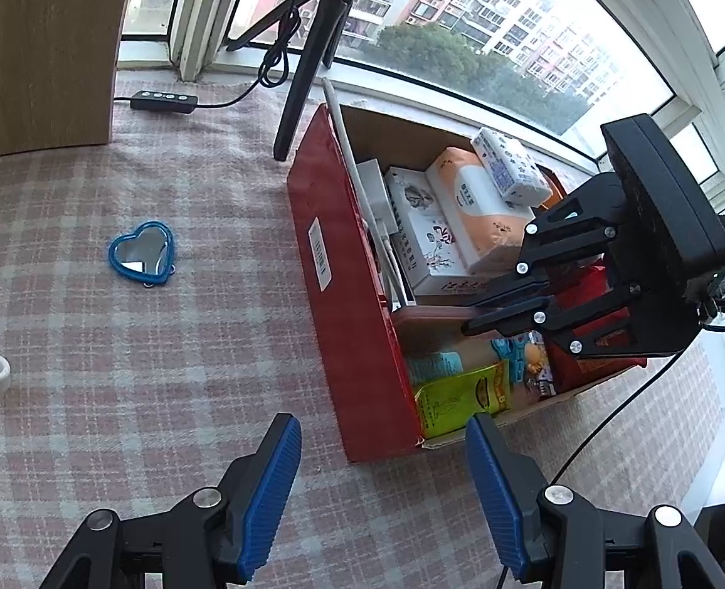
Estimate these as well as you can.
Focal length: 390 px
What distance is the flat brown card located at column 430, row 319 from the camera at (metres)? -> 0.215
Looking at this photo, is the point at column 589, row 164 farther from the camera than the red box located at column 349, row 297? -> yes
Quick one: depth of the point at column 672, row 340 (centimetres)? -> 16.3
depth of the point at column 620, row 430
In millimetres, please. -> 388
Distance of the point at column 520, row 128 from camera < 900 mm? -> yes
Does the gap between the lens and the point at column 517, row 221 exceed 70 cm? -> no
